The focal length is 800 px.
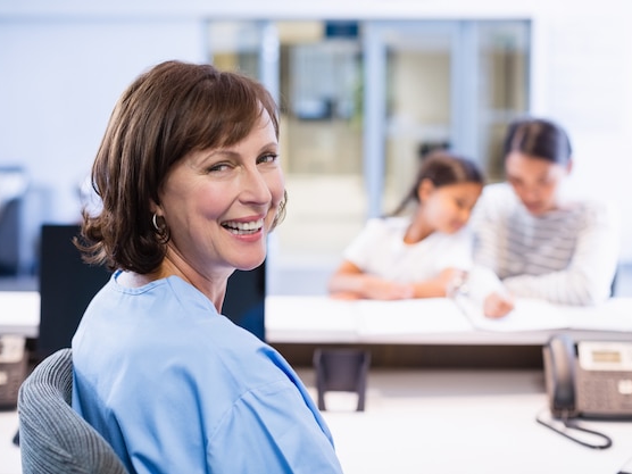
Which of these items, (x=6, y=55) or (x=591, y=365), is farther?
(x=6, y=55)

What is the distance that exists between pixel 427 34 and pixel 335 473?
6031mm

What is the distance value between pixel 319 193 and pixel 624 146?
2.85 m

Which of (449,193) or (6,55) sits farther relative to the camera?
(6,55)

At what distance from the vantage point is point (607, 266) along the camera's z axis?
7.81 ft

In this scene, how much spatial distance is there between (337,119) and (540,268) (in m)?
4.85

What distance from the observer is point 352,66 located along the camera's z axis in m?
6.94

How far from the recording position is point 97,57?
6844 mm

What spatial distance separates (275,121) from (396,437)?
2.56 ft

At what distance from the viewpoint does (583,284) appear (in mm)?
2271

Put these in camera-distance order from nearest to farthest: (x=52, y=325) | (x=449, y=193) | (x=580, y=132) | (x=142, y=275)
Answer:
(x=142, y=275) → (x=52, y=325) → (x=449, y=193) → (x=580, y=132)

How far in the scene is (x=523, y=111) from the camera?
658cm

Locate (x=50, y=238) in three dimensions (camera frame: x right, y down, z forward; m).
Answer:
(-0.58, 0.00, 1.76)

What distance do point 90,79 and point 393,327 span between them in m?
5.66

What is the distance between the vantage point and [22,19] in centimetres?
684

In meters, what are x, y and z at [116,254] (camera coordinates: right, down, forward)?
(-0.26, 0.02, 1.05)

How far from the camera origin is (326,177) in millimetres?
7706

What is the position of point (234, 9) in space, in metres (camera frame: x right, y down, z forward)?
(-0.65, -1.83, 6.44)

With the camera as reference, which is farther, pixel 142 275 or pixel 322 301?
pixel 322 301

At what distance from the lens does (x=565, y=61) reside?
633cm

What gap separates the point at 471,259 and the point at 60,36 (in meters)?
5.27

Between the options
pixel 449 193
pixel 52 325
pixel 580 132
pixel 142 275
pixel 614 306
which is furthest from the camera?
pixel 580 132

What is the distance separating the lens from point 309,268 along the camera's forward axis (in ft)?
22.7
